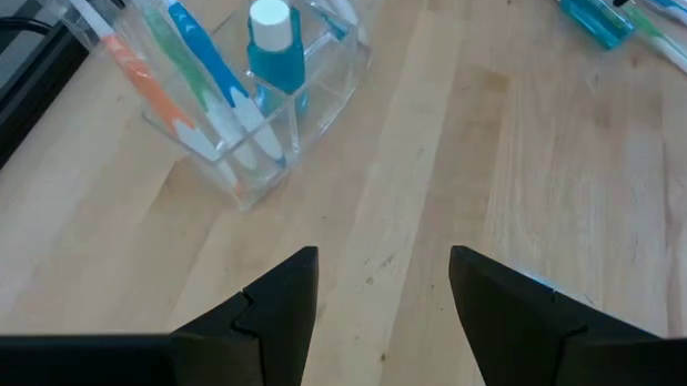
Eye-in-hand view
Can you tell how far the orange-handled brush at 135,71 is from the camera? Roughly is fine.
18 centimeters
is pixel 462,58 closer than 54 centimeters to the camera
(Y/N)
Y
In three-dimensional space, how far apart are pixel 522,168 and the orange-handled brush at 135,71? Roughly is fine.
27 centimeters
I'd like the distance from the camera to the white cap at 273,48. Roughly is fine.
22 centimeters
What's the depth of pixel 654,64 in this frame? Roughly is fine.
33 centimeters
How far away does pixel 603,95 sit from the point where this was shot? Roughly is fine.
32 centimeters
